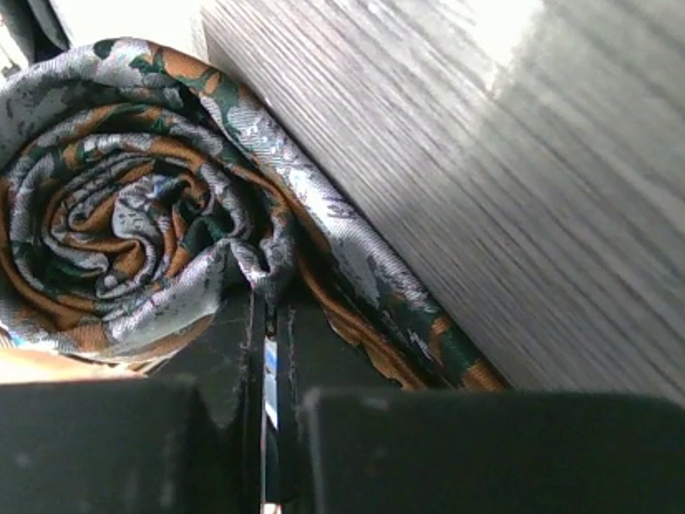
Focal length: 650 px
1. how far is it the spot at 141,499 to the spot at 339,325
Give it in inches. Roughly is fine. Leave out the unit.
3
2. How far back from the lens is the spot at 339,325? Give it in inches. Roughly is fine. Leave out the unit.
5
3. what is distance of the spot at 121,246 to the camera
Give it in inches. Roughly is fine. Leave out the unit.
5
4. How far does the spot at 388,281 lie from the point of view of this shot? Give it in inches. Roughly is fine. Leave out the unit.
4
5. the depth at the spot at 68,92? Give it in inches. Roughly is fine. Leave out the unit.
5
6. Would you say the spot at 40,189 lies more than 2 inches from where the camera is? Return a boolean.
true
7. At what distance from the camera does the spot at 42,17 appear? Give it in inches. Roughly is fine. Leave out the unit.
11
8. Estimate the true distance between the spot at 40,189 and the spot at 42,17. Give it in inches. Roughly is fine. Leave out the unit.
8
